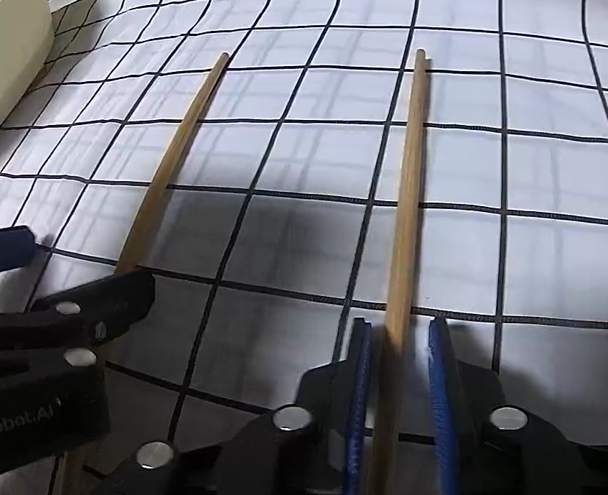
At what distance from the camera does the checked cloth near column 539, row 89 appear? 16.5cm.
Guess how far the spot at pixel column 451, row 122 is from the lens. 16.6cm.
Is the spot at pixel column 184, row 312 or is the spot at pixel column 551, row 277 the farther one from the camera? The spot at pixel column 184, row 312.
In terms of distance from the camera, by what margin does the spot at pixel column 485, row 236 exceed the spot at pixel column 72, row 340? 3.6cm.
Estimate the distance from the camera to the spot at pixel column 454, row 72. 18.2cm.
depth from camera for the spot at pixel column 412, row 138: 16.4cm.
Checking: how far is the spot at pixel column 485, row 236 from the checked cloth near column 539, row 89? 8.4cm.
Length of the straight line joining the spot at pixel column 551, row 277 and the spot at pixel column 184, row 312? 12.3cm.
